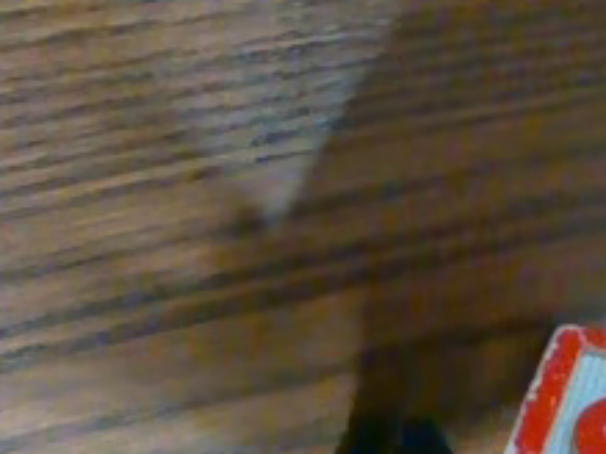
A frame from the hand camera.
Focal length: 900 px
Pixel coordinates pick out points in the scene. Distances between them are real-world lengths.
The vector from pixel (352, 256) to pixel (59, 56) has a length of 3 centimetres.
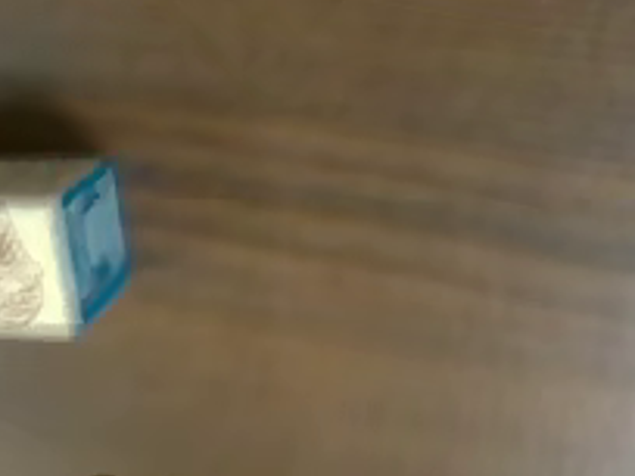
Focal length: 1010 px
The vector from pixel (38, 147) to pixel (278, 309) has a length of 7 centimetres.
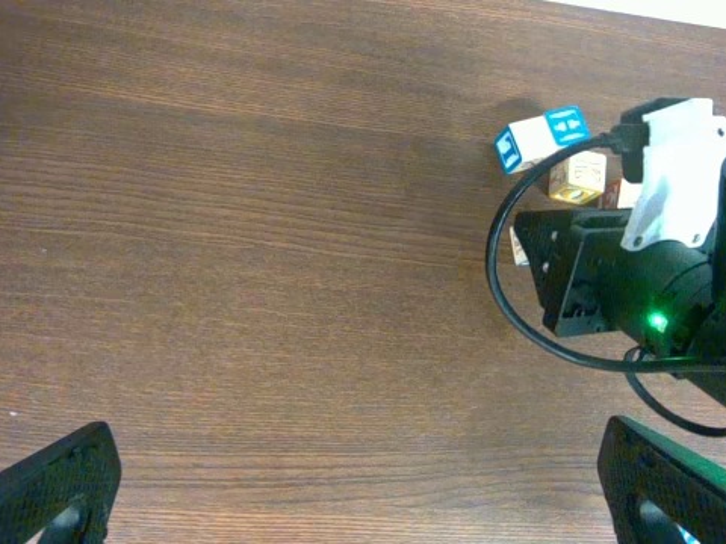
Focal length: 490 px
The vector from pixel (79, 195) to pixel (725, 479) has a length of 38 centimetres.
